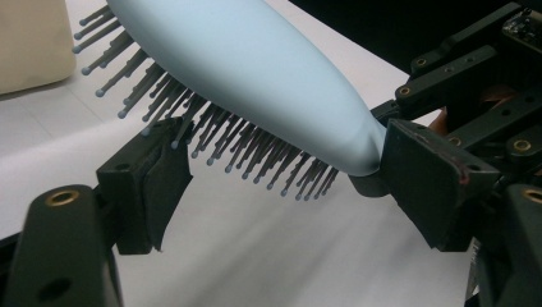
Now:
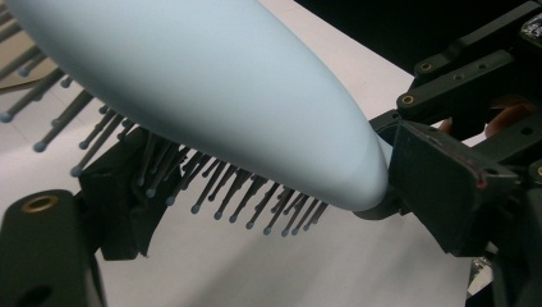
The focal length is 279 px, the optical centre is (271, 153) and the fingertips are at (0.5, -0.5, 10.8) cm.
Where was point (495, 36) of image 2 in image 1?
[481, 33]
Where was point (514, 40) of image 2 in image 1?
[498, 36]
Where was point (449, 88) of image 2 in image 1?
[441, 80]
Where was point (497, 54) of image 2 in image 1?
[483, 49]
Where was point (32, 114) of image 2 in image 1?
[55, 111]
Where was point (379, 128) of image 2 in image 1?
[378, 115]
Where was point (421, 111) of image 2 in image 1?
[417, 101]
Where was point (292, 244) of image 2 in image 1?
[299, 229]
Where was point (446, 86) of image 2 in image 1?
[439, 78]
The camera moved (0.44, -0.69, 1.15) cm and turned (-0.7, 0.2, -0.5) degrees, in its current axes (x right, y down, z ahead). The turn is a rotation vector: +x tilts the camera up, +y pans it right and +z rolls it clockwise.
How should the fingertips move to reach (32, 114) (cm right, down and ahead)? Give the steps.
In image 1: (55, 111)
Lens distortion: small
With the camera's turn undone = (55, 111) rotated by (0.7, -0.2, 0.5) degrees = (53, 105)
Disparity in x = 53 - 32 = 21 px
Pixels from centre = 53 - 271 = -218 px
Depth = (focal length * move right - pixels from centre * move ahead) / disparity = (279 * 0.44 - (-218) * 1.15) / 21 = (122.76 - (-250.7)) / 21 = 373.46 / 21 = 17.8 cm
Right of the camera ~ -15.4 cm
Down from the camera ~ -2.5 cm
Offset = (right, down, depth) - fingertips = (-15.4, -2.5, 17.8) - (0.5, -0.5, 10.8) = (-15.9, -2.0, 7.0) cm
Between the fingers? no
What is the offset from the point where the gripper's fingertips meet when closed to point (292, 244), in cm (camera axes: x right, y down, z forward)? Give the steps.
In image 1: (299, 229)
Lens distortion: small, but the parallax is too slight for a reliable depth
Depth by eye ~ 18.0 cm
Right of the camera = (x - centre x) * depth / focal length = (292 - 271) * 18.0 / 279 = 1.4 cm
Down from the camera = (y - centre y) * depth / focal length = (244 - 153) * 18.0 / 279 = 5.9 cm
Offset = (right, down, depth) - fingertips = (1.4, 5.9, 18.0) - (0.5, -0.5, 10.8) = (0.9, 6.4, 7.2) cm
Between the fingers? no
